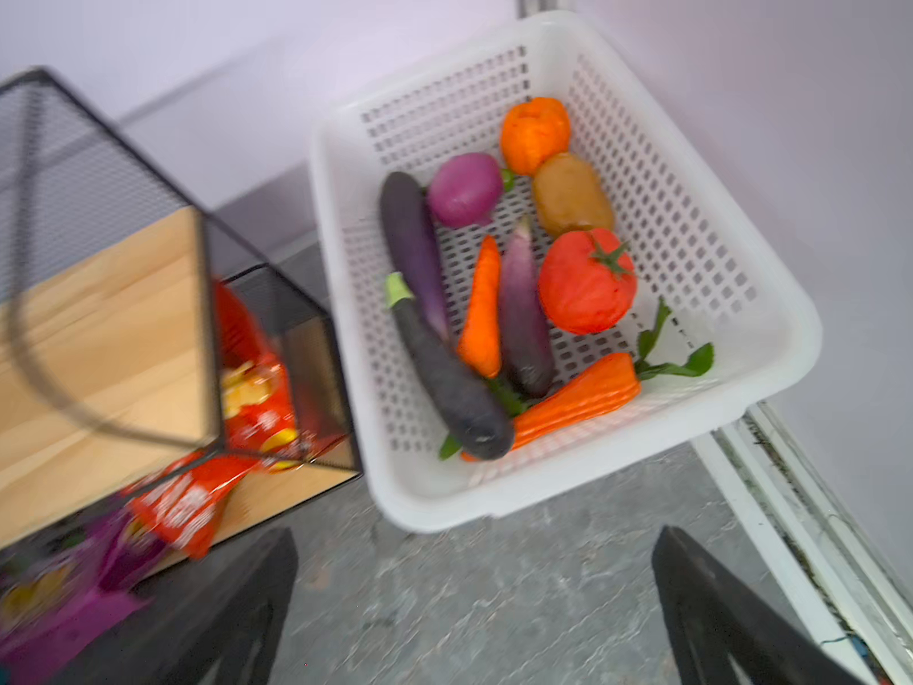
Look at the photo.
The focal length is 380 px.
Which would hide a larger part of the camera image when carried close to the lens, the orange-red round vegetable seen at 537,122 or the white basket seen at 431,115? the white basket
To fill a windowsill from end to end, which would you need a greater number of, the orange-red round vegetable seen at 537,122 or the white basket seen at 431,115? the orange-red round vegetable
